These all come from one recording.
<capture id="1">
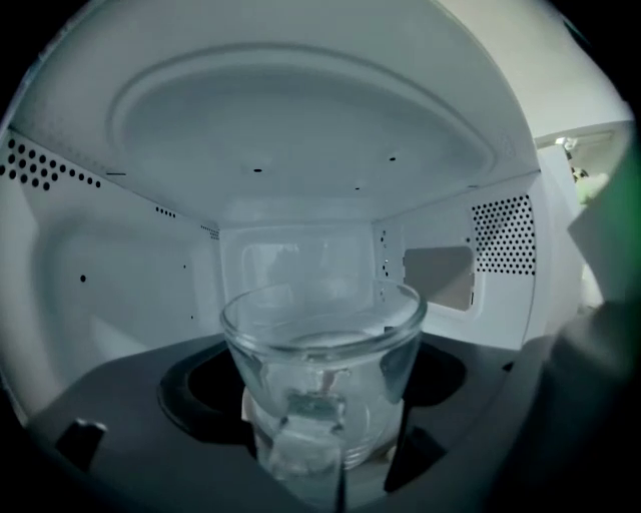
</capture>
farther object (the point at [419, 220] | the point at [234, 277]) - The point at [234, 277].
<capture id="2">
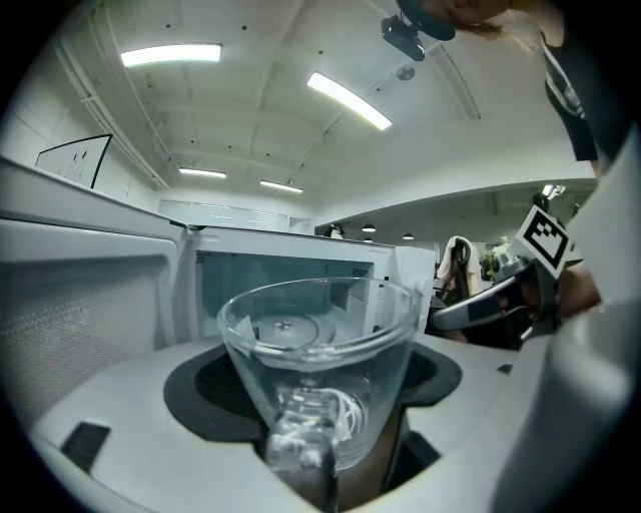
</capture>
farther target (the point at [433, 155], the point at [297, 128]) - The point at [297, 128].
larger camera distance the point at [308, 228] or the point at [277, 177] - The point at [308, 228].
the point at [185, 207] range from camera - 3.644 m.
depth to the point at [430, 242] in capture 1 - 0.172 m.
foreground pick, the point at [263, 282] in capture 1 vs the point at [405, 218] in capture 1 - The point at [405, 218] in capture 1.
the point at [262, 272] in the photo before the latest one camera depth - 0.263 m.
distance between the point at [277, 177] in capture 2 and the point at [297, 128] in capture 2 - 2.227 m.
